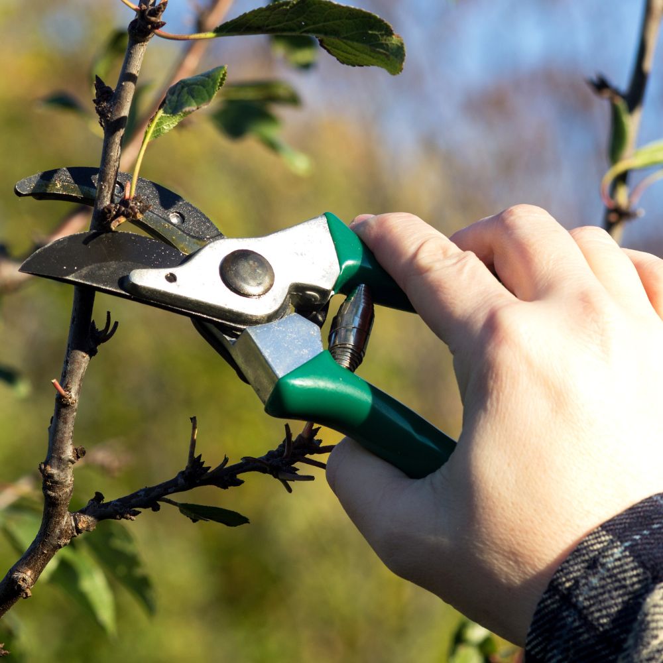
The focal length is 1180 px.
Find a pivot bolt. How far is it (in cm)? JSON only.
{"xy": [246, 273], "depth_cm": 38.7}
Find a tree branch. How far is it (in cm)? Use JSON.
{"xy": [208, 477], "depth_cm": 35.4}
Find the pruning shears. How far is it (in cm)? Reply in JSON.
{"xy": [254, 306], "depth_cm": 38.6}
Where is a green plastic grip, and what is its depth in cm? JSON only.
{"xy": [360, 414], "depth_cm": 36.3}
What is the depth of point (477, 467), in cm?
32.5
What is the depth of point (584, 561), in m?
0.315
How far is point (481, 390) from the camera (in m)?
0.334
